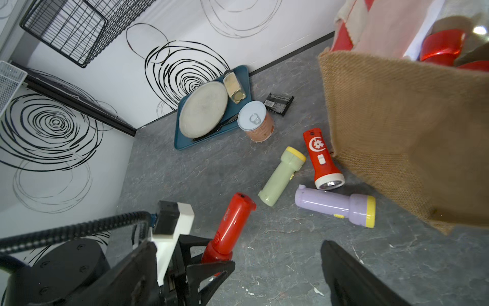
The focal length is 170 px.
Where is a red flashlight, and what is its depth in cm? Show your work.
Location: (218, 252)
Opposite edges: (219, 226), (239, 236)
Size in the image = √((239 − 219)² + (236 − 226)²) = 22 px
True size ≈ 3.4 cm
Distance from the camera = focal length × true size ÷ size in the image = 170 × 3.4 ÷ 22 = 26.3 cm
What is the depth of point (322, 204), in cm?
29.5
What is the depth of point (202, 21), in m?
0.46
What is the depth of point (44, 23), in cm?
41.0
